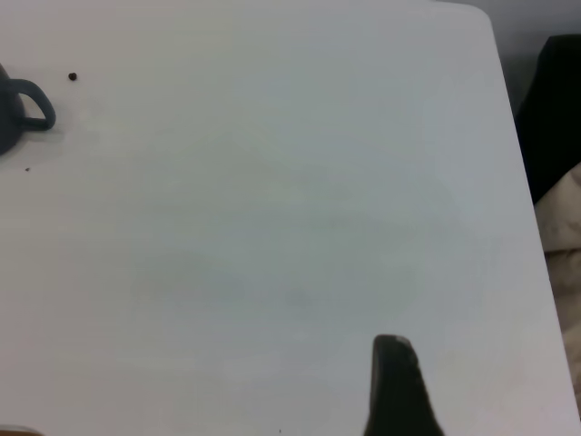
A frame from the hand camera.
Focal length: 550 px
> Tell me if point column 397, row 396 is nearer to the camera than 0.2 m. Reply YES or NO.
YES
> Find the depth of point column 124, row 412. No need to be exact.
0.45 m
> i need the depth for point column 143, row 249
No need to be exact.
0.53 m
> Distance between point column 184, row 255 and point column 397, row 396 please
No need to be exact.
0.44 m
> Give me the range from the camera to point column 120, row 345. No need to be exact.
0.48 m
